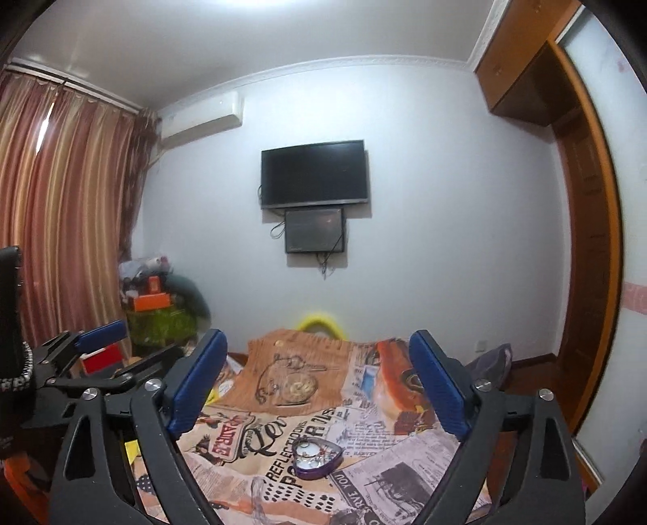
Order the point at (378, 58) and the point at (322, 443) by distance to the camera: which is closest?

the point at (322, 443)

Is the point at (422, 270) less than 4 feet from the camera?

no

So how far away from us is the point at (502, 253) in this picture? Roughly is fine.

roughly 5 feet

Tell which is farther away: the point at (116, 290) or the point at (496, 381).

the point at (116, 290)

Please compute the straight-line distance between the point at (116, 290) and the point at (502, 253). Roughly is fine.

roughly 10 feet

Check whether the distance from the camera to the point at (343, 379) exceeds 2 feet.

yes

